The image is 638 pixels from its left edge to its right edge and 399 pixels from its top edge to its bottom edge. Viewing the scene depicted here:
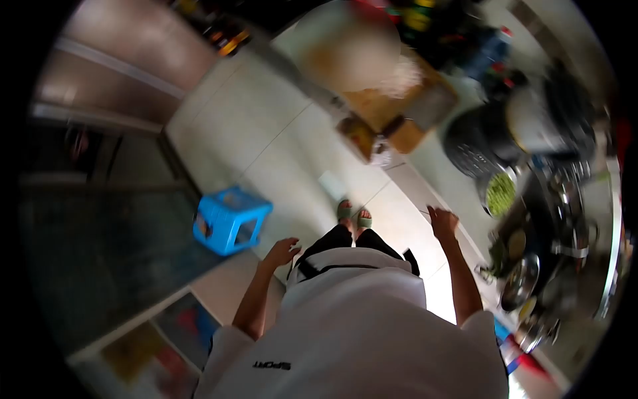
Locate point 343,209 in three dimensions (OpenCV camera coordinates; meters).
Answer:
(0.109, 0.110, 1.393)

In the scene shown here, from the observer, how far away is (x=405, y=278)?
369 millimetres

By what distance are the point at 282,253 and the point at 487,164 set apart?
0.605 m

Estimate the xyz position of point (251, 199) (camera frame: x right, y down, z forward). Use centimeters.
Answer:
(-54.1, 4.6, 139.5)

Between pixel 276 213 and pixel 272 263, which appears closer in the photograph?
pixel 272 263

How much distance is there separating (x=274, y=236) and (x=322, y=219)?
376 millimetres

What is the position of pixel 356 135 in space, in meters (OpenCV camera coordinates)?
(0.108, -0.210, 0.722)

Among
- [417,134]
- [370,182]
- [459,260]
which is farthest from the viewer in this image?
[370,182]

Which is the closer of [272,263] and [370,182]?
[272,263]

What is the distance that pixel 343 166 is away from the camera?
54.06 inches

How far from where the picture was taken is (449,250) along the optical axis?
47.0 cm

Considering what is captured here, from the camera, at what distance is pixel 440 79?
54.4cm

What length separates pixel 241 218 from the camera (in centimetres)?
115.5

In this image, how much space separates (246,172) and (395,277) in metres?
1.389

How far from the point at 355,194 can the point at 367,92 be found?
2.903 feet

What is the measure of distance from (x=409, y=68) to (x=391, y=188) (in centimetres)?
89.4

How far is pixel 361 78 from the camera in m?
0.565

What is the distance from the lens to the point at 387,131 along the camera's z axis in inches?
21.98

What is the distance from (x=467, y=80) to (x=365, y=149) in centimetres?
48.4

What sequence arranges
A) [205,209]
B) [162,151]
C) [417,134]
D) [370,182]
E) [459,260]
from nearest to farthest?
1. [459,260]
2. [417,134]
3. [205,209]
4. [370,182]
5. [162,151]

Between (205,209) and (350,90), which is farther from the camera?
(205,209)

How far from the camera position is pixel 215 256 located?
126.5cm

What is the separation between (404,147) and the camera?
1.861ft
